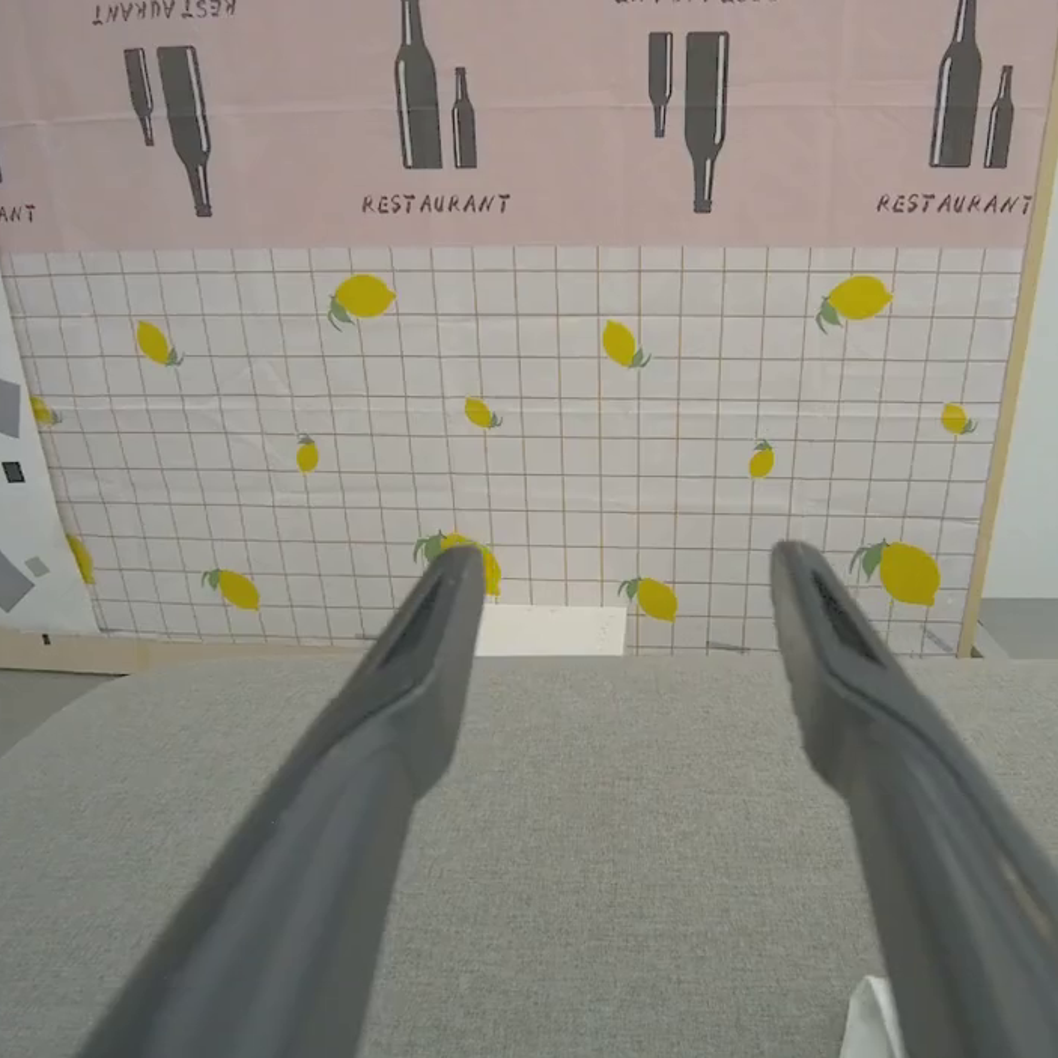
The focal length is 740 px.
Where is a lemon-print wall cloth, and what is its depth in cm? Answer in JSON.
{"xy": [613, 471], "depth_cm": 98.0}
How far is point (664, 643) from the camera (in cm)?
106.9
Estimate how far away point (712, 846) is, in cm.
34.2
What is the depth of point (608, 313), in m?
0.906
